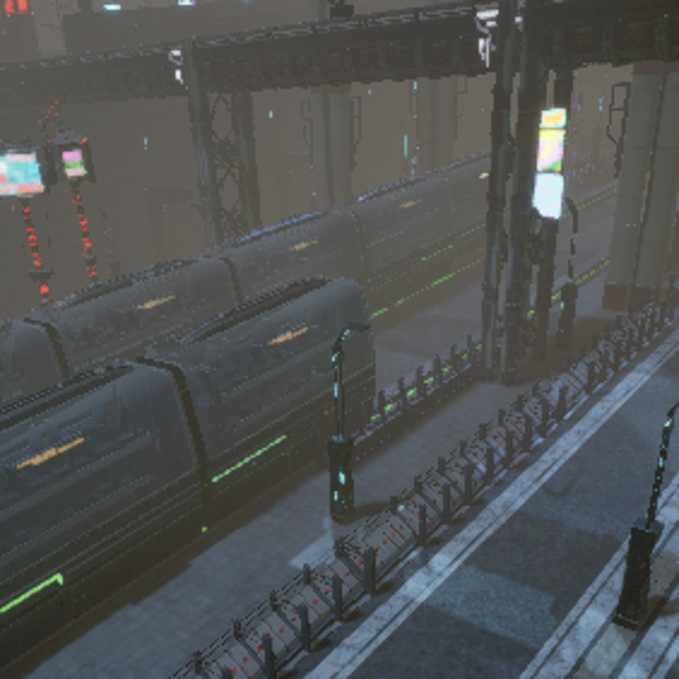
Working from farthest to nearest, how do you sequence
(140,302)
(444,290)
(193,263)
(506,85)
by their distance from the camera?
(444,290), (193,263), (140,302), (506,85)

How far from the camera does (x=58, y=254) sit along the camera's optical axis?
43410mm

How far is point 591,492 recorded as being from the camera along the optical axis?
72.2ft

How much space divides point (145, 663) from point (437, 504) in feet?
29.4

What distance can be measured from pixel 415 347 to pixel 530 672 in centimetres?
2202

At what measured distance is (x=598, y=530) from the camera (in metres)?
20.2

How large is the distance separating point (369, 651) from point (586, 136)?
79.6 m

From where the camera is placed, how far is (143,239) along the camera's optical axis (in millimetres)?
48664

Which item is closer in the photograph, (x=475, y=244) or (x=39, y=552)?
(x=39, y=552)

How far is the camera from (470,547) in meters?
19.6

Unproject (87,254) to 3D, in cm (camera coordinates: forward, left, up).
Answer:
(3102, 1021, 326)

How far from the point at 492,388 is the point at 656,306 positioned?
31.6 feet

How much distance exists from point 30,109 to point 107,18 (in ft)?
25.5

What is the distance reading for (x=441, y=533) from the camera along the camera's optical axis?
799 inches

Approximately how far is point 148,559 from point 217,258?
573 inches

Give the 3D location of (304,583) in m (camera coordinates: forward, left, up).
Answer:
(17.21, 0.83, -5.71)

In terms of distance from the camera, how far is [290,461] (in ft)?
76.5

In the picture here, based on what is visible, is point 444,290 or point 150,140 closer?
point 444,290

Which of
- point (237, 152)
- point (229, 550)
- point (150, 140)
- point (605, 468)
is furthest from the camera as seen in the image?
point (150, 140)

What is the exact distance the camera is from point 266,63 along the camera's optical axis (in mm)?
30725

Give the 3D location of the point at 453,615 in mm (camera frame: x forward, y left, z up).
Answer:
(17145, -2565, -6323)

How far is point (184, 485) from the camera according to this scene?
1944 cm

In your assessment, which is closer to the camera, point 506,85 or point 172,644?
point 172,644
